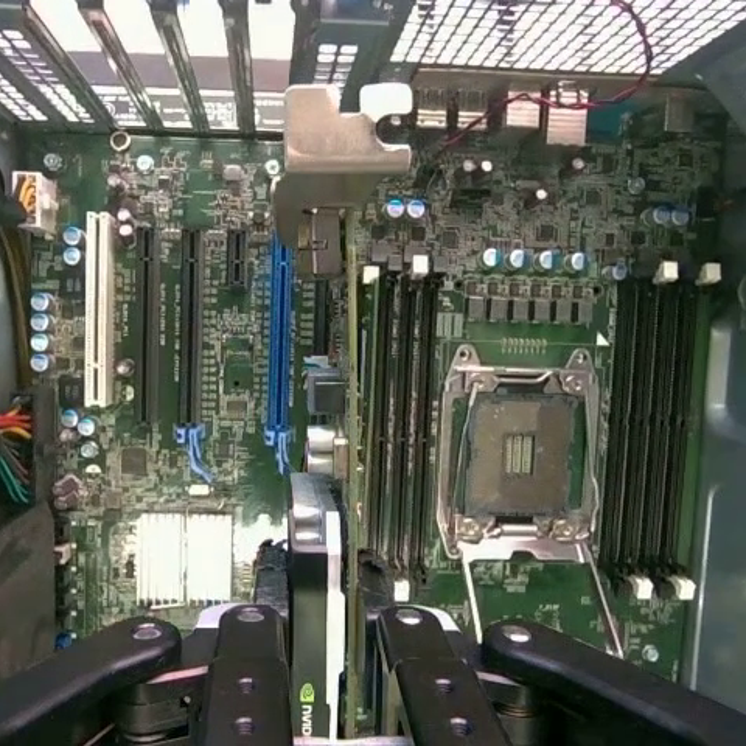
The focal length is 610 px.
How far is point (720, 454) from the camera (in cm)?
28.6
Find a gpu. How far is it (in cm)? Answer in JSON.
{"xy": [316, 530], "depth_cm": 13.4}
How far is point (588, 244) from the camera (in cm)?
28.6
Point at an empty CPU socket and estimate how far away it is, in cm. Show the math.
Location: (521, 451)
Opposite edges: (516, 367), (516, 549)
Span in the image = 549 - 367 = 182 px
True span ≈ 8.6 cm
Distance = focal length × true span / span in the image = 610 × 8.6 / 182 = 28.8 cm
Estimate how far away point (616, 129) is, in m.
0.280
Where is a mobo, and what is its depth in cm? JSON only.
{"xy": [244, 390], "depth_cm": 28.6}
